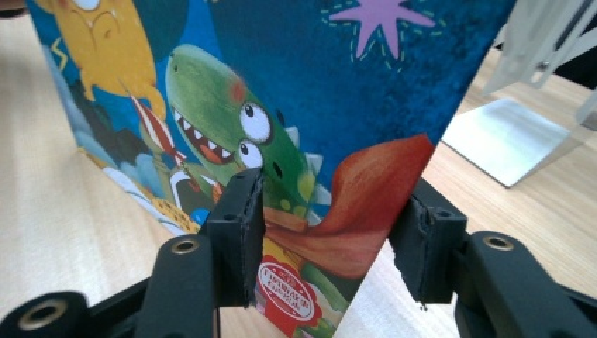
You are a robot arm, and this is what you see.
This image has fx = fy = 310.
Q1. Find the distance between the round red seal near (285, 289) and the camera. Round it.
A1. 0.12 metres

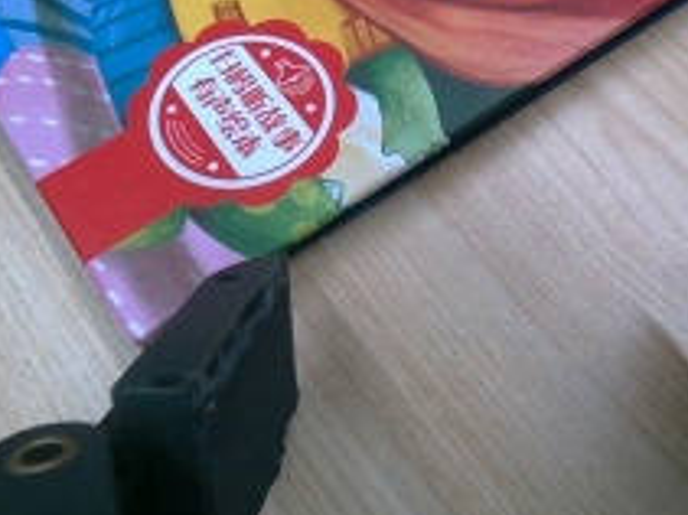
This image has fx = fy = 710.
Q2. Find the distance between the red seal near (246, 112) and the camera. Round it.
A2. 0.13 metres

